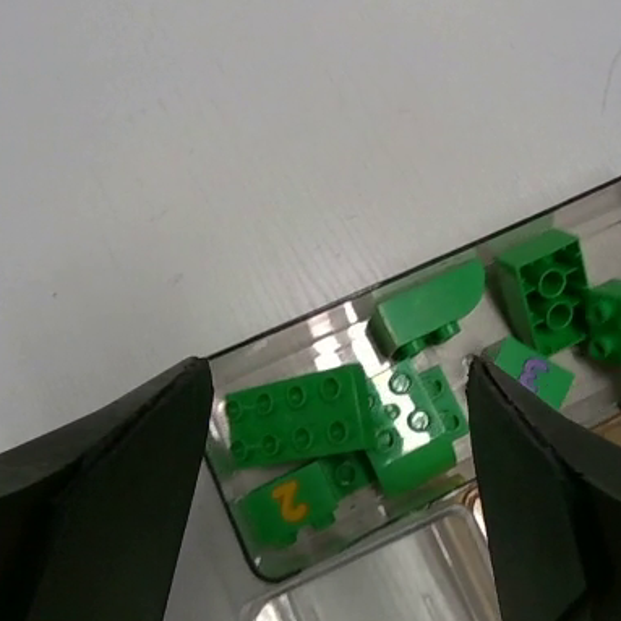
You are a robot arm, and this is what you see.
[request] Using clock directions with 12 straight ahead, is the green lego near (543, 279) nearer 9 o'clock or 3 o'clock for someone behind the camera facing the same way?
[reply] 3 o'clock
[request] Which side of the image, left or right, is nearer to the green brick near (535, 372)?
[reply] Right
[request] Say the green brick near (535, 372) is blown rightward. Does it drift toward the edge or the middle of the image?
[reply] The edge
